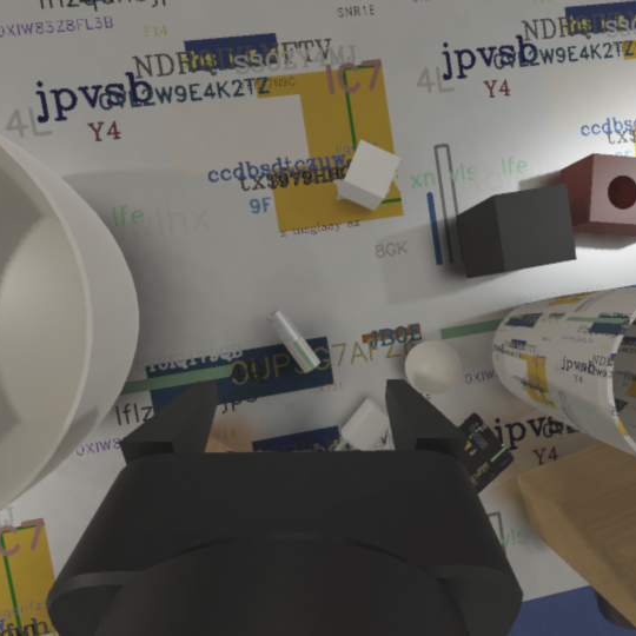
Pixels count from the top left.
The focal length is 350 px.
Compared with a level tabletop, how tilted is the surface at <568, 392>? approximately 89°
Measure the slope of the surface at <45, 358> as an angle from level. approximately 0°
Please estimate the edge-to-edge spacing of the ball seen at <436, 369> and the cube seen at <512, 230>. approximately 6 cm
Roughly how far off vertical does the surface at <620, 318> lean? approximately 1°
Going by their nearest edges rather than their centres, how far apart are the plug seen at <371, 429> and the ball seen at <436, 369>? approximately 3 cm
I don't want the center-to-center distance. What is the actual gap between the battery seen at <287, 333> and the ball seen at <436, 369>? approximately 6 cm
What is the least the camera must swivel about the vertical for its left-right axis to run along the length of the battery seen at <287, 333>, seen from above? approximately 54°
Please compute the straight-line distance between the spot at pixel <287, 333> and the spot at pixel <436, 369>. approximately 11 cm
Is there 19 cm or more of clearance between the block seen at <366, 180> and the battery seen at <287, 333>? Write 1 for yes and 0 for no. 0
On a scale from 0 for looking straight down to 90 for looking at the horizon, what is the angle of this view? approximately 5°
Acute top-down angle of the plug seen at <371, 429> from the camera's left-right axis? approximately 50°
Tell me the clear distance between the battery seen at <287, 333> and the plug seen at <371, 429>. approximately 5 cm
